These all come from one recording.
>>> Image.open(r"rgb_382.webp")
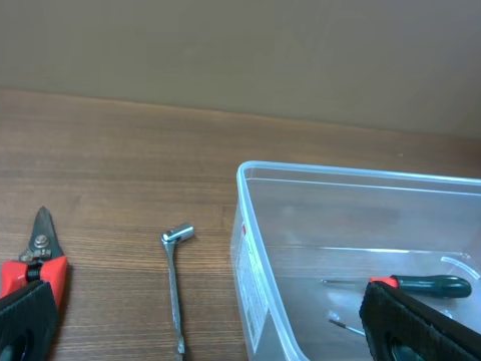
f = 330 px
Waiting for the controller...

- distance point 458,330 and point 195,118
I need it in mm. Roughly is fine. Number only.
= 537
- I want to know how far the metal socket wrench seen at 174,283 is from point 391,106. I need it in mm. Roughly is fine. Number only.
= 583
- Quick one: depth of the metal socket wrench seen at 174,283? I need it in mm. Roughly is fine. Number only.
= 283
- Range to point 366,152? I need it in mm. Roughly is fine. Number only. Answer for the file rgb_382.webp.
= 596
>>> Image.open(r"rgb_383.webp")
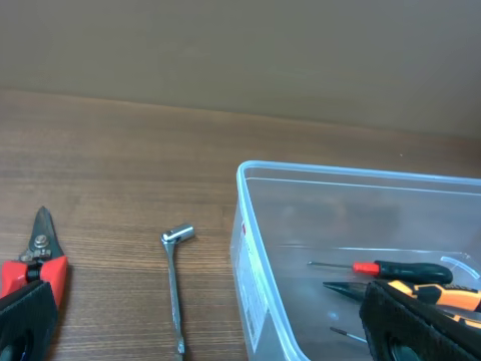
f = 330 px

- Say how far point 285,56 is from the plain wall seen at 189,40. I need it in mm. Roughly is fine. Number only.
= 170
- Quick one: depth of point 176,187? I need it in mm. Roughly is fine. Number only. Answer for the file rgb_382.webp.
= 402
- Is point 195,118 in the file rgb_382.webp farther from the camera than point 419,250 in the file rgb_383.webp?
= Yep
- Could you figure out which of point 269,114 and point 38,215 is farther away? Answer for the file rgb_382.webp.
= point 269,114
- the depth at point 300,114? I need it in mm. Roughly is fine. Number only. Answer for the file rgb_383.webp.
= 655
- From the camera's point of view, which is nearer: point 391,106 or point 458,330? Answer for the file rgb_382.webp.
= point 458,330
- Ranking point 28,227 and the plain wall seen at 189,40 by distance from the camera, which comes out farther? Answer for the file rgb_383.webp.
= plain wall seen at 189,40
